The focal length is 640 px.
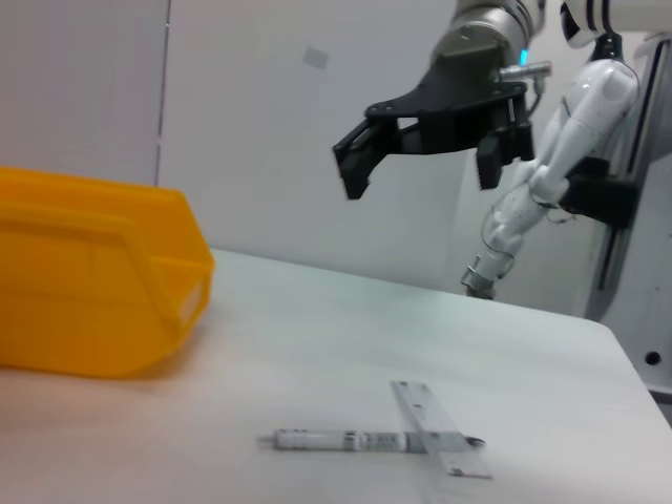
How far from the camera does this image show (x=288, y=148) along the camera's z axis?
2.703 ft

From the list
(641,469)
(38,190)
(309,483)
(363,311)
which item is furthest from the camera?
(363,311)

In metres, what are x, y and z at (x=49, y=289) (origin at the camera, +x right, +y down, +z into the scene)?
(-0.186, 0.023, 0.429)

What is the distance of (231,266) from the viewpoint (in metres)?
0.793

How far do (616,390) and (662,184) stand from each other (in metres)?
1.504

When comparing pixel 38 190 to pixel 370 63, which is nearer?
pixel 38 190

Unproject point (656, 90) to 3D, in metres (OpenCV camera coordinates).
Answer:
(0.922, -0.462, 1.817)

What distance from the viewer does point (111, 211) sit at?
0.542m

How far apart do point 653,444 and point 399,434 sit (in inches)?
8.05

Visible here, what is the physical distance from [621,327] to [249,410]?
1808 mm

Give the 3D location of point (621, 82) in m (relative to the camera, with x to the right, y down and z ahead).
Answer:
(0.796, -0.471, 1.762)

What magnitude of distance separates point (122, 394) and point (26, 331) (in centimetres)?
7.8

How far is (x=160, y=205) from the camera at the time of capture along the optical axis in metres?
0.541

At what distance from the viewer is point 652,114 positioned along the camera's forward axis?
1840 millimetres

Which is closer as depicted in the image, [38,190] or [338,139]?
[38,190]

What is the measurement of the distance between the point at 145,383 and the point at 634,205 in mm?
1787

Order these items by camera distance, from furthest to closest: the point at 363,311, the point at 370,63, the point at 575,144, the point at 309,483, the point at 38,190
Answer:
1. the point at 575,144
2. the point at 370,63
3. the point at 363,311
4. the point at 38,190
5. the point at 309,483

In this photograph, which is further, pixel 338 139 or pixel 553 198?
pixel 553 198

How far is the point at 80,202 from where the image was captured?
539 millimetres

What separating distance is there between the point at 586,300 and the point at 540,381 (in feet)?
5.284

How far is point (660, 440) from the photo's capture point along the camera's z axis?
0.482 m

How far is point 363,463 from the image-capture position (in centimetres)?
39.2

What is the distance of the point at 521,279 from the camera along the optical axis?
2.473 meters
